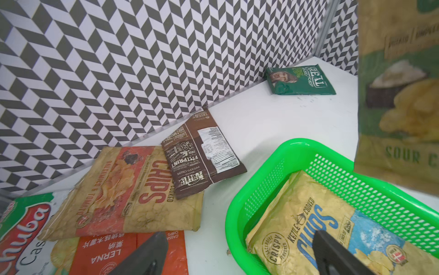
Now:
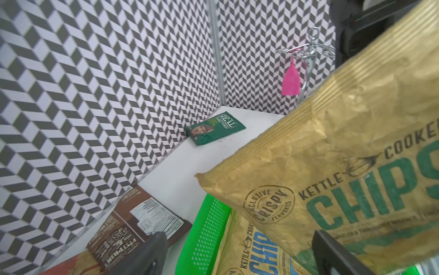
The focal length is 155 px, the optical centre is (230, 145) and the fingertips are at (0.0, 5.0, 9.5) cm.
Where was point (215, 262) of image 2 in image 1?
[262, 217]
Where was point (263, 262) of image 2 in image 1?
[310, 246]
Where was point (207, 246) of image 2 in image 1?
[259, 199]
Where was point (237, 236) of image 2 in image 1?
[292, 206]
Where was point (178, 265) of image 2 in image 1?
[232, 204]
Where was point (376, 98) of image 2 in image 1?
out of view
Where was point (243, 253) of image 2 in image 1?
[293, 226]
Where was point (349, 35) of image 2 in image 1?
out of view
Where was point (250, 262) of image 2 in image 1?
[299, 239]
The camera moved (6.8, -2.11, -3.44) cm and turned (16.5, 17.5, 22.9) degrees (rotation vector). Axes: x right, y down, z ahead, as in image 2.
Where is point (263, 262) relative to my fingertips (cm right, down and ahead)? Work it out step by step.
Same point in image 1: (310, 246)
Lens distortion: small
Corrected for the turn = (310, 246) rotated by (-16.5, -17.5, -22.9) degrees = (310, 264)
Shift in x = 310 − 263 = 47 px
Pixels from centre = 310 − 230 = 80 px
Depth = (focal length × move right − pixels from centre × move ahead) / shift = (155 × 6.8 − 80 × (-3.44)) / 47 = (1054 − (-275.2)) / 47 = 1329.2 / 47 = 28.3 cm
Right of the camera ≈ 5.8 cm
Down from the camera ≈ 20.0 cm
Offset = (right, down, depth) − fingertips = (5.8, 20.0, 28.3) − (0.0, 5.0, 9.5) = (5.8, 15.0, 18.8) cm
Would the fingertips close on that exact spot? no
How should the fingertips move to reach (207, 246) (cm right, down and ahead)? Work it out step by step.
Same point in image 1: (259, 199)
Lens distortion: small
Corrected for the turn = (259, 199) rotated by (-16.5, -17.5, -22.9) degrees = (243, 244)
Shift in x = 243 − 207 = 36 px
Pixels from centre = 243 − 230 = 13 px
Depth = (focal length × move right − pixels from centre × move ahead) / shift = (155 × 6.8 − 13 × (-3.44)) / 36 = (1054 − (-44.72)) / 36 = 1098.72 / 36 = 30.5 cm
Right of the camera ≈ -4.7 cm
Down from the camera ≈ 18.6 cm
Offset = (right, down, depth) − fingertips = (-4.7, 18.6, 30.5) − (0.0, 5.0, 9.5) = (-4.7, 13.6, 21.0) cm
Would the fingertips close on that exact spot? no
